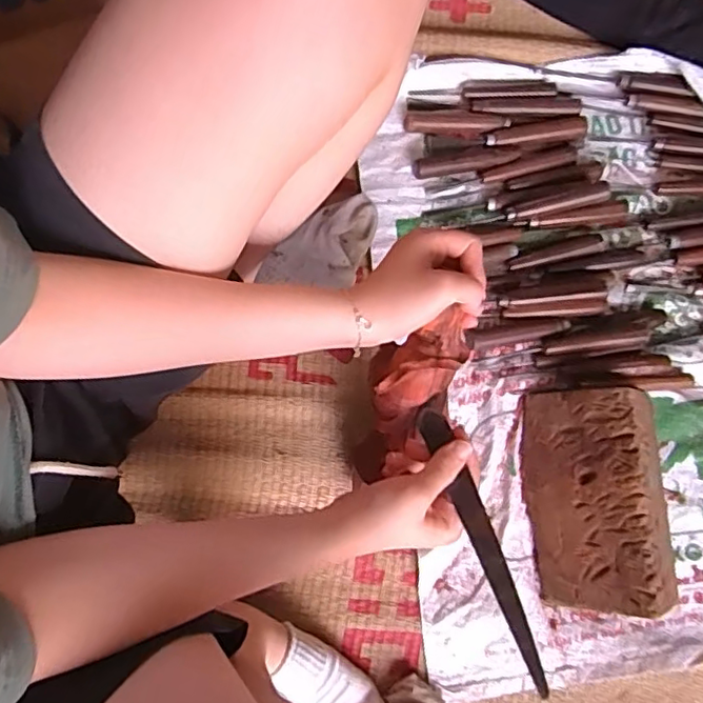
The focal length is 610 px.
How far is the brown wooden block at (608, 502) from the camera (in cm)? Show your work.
Edges: (581, 388), (614, 614)
Physical span ≈ 21.9 cm
Apparent span = sqrt((614 - 581)^2 + (614 - 388)^2) = 228 px
Depth = focal length * physical span / apparent span = 610 * 21.9 / 228 = 58.6 cm
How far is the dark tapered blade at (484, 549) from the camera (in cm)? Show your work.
Edges: (421, 408), (548, 687)
Physical span ≈ 21.6 cm
Apparent span = sqrt((548 - 421)^2 + (687 - 408)^2) = 307 px
Depth = focal length * physical span / apparent span = 610 * 21.6 / 307 = 42.9 cm
